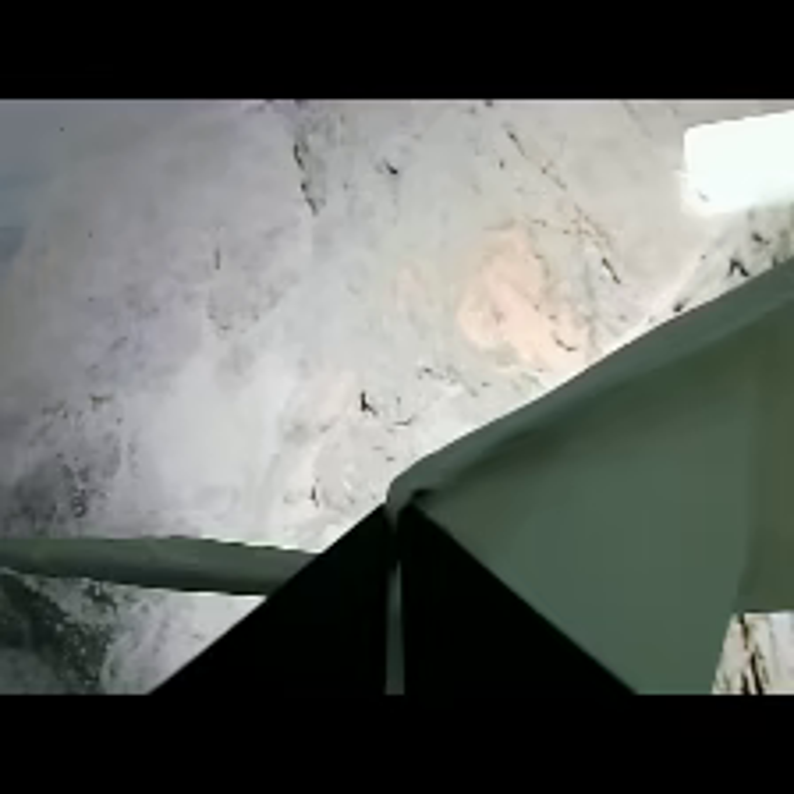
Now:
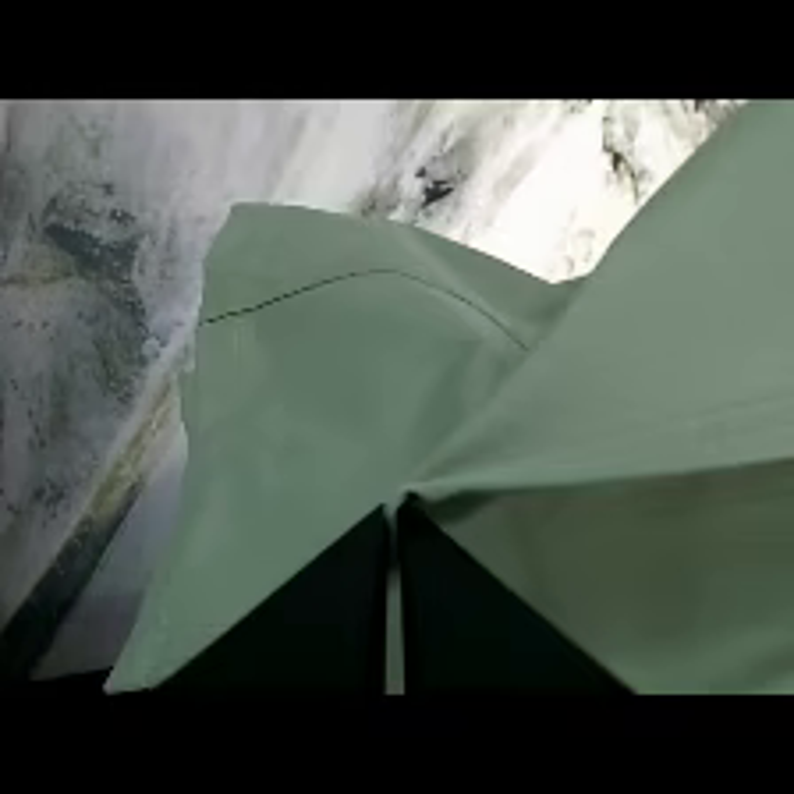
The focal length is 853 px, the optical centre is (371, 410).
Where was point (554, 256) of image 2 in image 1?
out of view
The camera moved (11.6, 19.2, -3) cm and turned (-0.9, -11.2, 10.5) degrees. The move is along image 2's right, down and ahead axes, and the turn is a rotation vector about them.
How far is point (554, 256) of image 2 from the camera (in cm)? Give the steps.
Same point in image 1: out of view, so can't triangulate
Depth ≈ 34.7 cm
